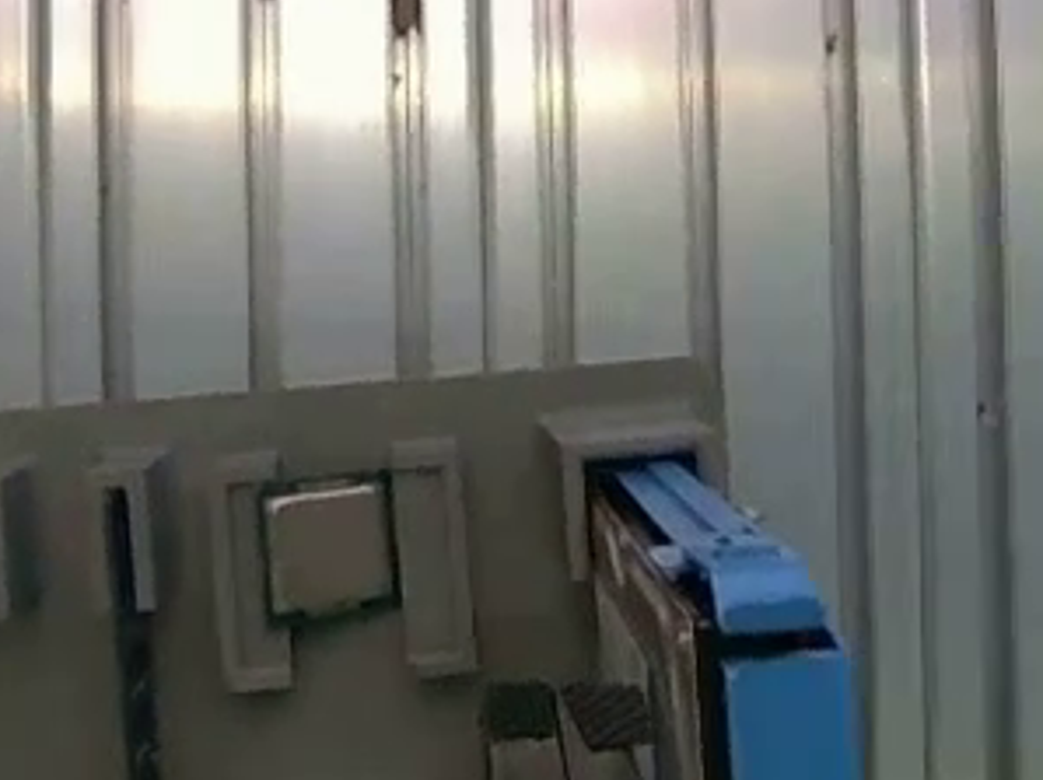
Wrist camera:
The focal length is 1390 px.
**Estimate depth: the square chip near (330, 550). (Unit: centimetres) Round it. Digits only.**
36

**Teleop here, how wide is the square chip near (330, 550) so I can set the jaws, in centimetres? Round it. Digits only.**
3

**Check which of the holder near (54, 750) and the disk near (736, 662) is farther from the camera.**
holder

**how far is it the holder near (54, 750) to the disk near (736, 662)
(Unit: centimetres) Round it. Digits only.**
22

